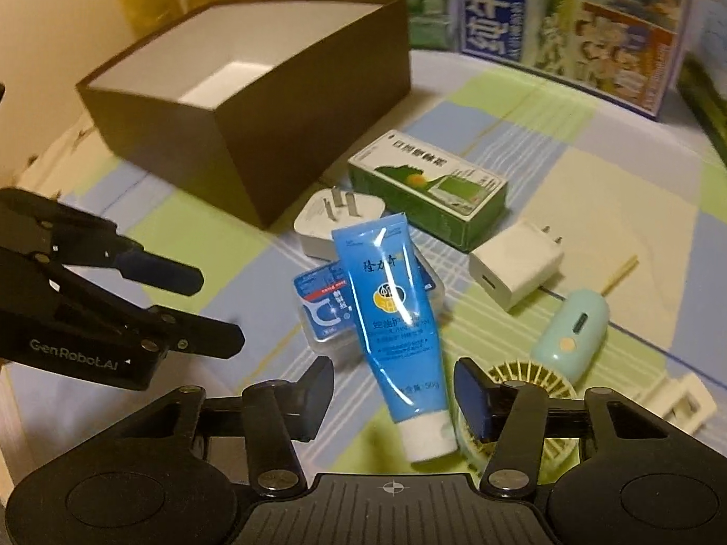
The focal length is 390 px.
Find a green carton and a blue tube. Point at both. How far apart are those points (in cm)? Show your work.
Green carton: pixel (430, 193), depth ≈ 27.3 cm
Blue tube: pixel (388, 314), depth ≈ 21.0 cm
Gap in the image plane ≈ 8.3 cm
Depth gap = 27.3 − 21.0 = 6.3 cm
Distance = √(gap in the image plane² + depth gap²) = √(8.3² + 6.3²) = 10.4 cm
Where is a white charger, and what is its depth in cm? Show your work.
Pixel: (517, 263)
Edge pixels: (496, 235), (536, 289)
Apparent size = √((536 − 496)² + (289 − 235)²) = 67 px
True size ≈ 4.4 cm
Depth = focal length × true size ÷ apparent size = 390 × 4.4 ÷ 67 = 25.6 cm
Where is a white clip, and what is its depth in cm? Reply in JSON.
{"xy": [684, 399], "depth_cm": 17.2}
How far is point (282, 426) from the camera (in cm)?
7.4
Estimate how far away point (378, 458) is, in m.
0.196
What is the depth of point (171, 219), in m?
0.324
